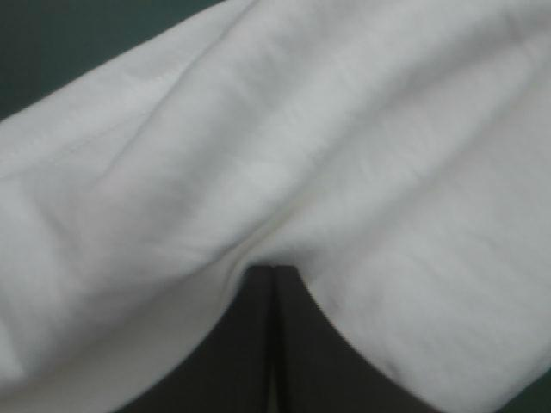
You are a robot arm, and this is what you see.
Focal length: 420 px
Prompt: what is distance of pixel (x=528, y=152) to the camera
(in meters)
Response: 0.130 meters

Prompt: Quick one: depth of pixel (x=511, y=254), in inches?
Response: 5.0 inches

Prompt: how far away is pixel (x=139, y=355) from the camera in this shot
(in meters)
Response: 0.118 meters

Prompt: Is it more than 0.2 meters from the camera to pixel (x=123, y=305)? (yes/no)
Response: no

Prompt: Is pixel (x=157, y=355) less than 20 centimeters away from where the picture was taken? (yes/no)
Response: yes

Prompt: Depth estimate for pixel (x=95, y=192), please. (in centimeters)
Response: 11.6 centimeters

